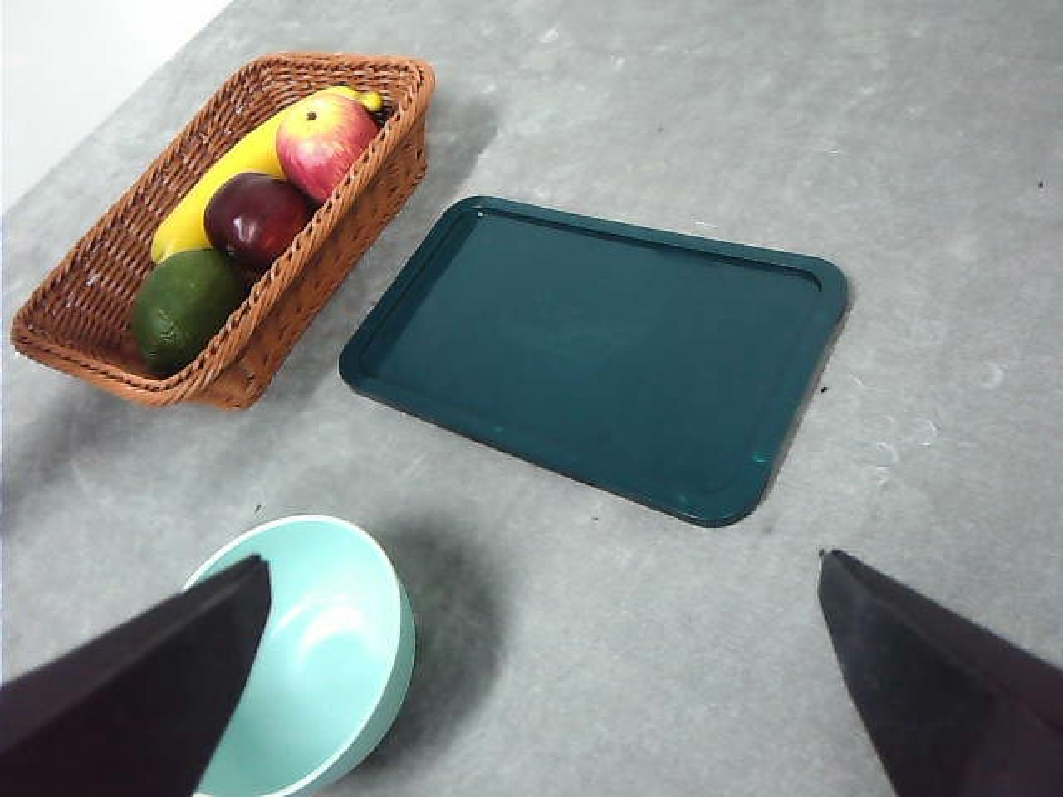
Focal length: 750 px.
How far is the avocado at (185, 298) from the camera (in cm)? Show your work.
True size ~ 7.9 cm
Opposite edges: (140, 353), (223, 254)
Apparent size = sqrt((223 - 140)**2 + (353 - 254)**2) = 129 px
Distance from the camera = focal length * true size / apparent size = 750 * 7.9 / 129 = 45.9 cm
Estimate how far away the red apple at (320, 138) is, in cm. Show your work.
True size ~ 7.0 cm
Opposite edges: (289, 179), (353, 97)
Apparent size = sqrt((353 - 289)**2 + (179 - 97)**2) = 104 px
Distance from the camera = focal length * true size / apparent size = 750 * 7.0 / 104 = 50.5 cm
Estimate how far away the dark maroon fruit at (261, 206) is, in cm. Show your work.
True size ~ 5.8 cm
Opposite edges: (225, 251), (283, 181)
Apparent size = sqrt((283 - 225)**2 + (251 - 181)**2) = 91 px
Distance from the camera = focal length * true size / apparent size = 750 * 5.8 / 91 = 47.8 cm
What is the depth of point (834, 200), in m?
0.429
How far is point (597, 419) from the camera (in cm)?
38.9
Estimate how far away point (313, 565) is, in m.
0.366
